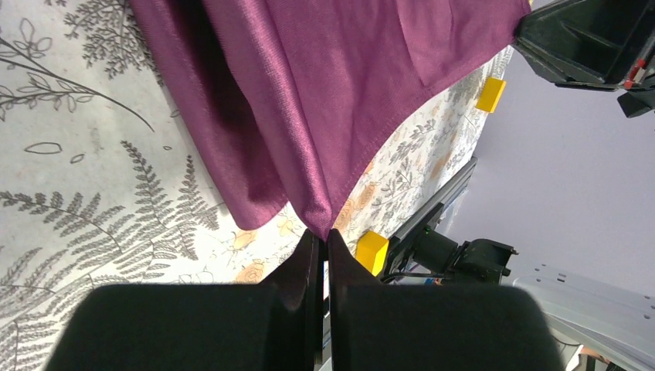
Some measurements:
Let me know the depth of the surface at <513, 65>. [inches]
25.3
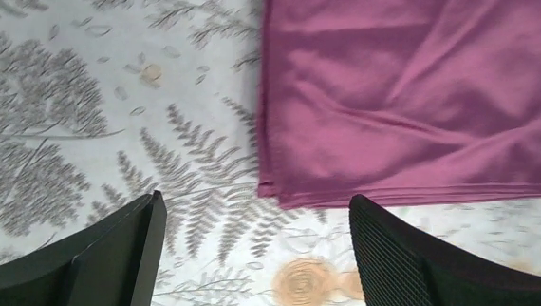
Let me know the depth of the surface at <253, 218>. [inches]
9.5
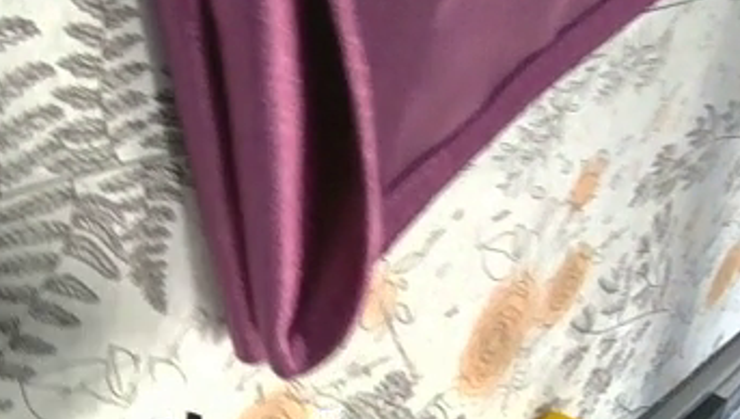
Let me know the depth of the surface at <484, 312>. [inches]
10.5
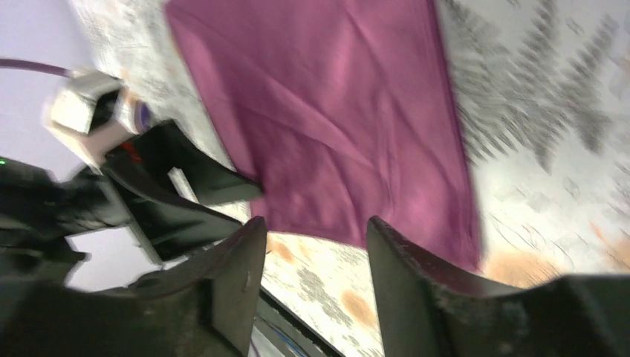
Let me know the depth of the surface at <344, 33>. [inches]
7.2
